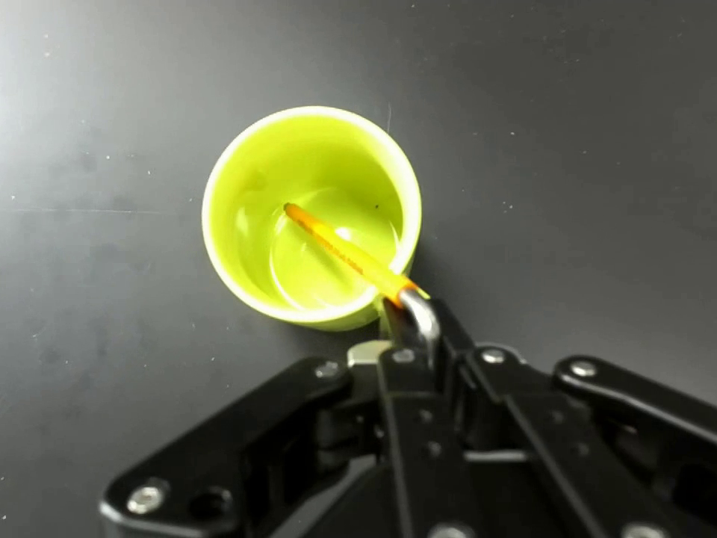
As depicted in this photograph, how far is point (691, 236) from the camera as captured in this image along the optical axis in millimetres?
293

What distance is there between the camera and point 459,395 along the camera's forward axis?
0.132 metres

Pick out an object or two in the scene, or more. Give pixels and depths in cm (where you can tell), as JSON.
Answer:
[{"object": "yellow mug", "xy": [317, 142], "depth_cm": 23.8}, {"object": "thin orange stick", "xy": [351, 255]}]

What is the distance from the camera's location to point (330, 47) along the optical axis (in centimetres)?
32.2

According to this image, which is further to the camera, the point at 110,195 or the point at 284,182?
the point at 110,195

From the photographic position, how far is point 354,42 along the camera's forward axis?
321mm

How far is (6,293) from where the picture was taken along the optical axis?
0.315 meters

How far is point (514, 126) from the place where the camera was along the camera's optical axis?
1.009 feet

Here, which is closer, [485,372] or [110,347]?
[485,372]

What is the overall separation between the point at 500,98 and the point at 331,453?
0.808 feet

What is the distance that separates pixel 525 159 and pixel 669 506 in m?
0.247

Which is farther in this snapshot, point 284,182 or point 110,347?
point 110,347

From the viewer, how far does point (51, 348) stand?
1.012ft

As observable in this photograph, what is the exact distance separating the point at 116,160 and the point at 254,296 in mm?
170

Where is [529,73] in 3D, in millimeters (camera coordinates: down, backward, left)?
(-108, -311, -94)

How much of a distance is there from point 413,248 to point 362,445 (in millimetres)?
94

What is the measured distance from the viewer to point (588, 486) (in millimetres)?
81

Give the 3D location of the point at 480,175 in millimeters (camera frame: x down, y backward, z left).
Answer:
(-51, -305, -66)
